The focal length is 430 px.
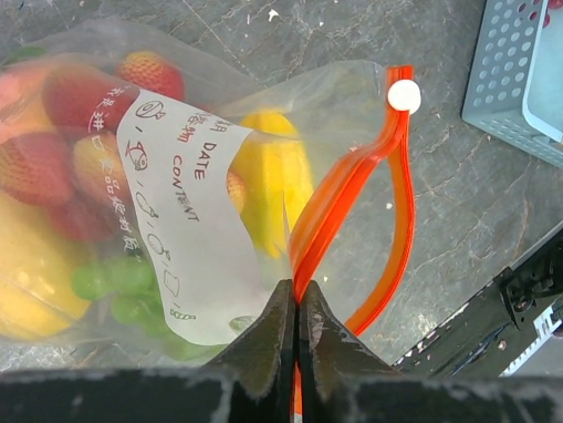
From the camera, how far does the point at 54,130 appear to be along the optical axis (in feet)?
0.69

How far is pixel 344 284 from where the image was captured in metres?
0.41

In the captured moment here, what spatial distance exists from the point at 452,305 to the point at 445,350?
0.05m

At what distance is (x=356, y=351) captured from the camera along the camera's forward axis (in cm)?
8.3

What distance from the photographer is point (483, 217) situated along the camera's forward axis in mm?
477

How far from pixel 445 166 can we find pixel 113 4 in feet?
1.10

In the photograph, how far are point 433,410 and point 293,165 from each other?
0.22m

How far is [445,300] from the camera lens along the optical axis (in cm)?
45.9

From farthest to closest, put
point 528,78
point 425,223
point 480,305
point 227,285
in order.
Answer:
point 480,305 > point 425,223 > point 528,78 > point 227,285

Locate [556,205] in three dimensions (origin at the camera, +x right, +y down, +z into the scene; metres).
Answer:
(0.352, -0.008, 0.531)

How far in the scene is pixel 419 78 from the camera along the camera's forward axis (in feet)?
1.41

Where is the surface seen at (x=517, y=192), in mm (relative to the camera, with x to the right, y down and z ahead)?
(280, -23, 498)

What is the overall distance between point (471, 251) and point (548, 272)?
12.8 centimetres

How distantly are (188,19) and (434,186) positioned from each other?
0.28 m

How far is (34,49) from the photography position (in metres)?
0.30

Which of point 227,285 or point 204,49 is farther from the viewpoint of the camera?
point 204,49

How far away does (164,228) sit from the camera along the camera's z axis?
0.18 m

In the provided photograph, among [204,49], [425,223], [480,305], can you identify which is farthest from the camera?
[480,305]

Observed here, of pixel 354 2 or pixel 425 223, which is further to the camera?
pixel 425 223

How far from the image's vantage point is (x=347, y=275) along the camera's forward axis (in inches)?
15.98

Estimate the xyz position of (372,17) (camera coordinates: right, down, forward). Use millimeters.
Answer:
(85, -181, 404)

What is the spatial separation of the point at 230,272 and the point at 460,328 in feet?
1.27

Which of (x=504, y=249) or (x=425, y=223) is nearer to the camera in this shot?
(x=425, y=223)
